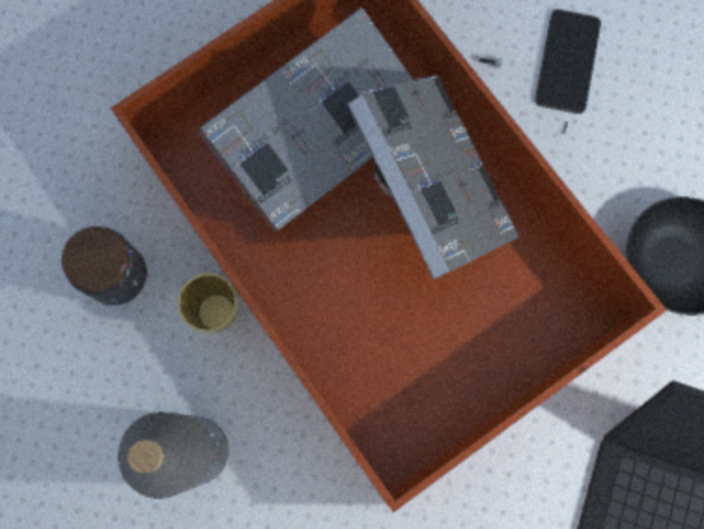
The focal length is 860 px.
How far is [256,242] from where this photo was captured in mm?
1153

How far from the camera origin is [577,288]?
1.152 m

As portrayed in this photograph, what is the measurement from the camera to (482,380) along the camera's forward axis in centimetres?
112.5

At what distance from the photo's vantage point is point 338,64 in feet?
3.530

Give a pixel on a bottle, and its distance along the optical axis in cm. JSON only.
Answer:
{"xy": [170, 453], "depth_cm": 82.8}

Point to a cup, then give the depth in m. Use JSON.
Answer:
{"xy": [208, 303], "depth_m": 1.134}

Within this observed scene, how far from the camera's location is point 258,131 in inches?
41.59

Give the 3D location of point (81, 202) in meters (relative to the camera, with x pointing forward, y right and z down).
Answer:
(1.161, -0.372, -0.085)

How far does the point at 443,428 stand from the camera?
111.1 centimetres

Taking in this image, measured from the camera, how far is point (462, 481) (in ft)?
3.616

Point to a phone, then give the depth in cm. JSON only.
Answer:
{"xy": [568, 62], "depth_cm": 120.9}

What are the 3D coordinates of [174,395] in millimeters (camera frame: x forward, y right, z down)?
(1113, -233, 172)

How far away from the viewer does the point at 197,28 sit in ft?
3.986
